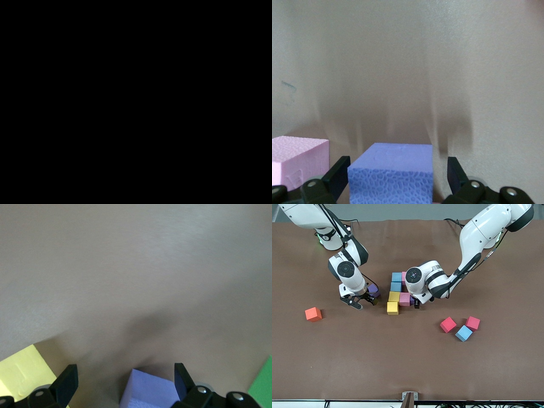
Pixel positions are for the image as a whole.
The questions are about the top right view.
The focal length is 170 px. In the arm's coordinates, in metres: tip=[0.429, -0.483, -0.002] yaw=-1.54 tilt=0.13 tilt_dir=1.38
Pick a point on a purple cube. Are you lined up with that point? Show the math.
Purple cube: at (392, 174)
Spot straight below the gripper: (399, 166)
Offset right in the image ~ 0.006 m (measured in the arm's xy plane; from this camera angle, the point appears left of the landing spot)
Offset up in the image ~ 0.018 m (measured in the arm's xy plane; from this camera angle, the point appears below the landing spot)
Image right, in the arm's axes = (cos(yaw), sin(yaw)) = (cos(-1.54), sin(-1.54)) = (0.031, -1.000)
Image up, in the arm's axes = (-sin(yaw), cos(yaw)) = (1.000, 0.031)
Move = offset right * image right + offset up * image up = 0.006 * (0.031, -1.000) + 0.018 * (1.000, 0.031) = (0.018, -0.005) m
Goal = tip + move = (0.429, -0.483) + (0.018, -0.005) = (0.447, -0.488) m
Length of the move = sqrt(0.018**2 + (-0.005)**2) = 0.019 m
Lined up (within 0.02 m)? 0.019 < 0.02, so yes
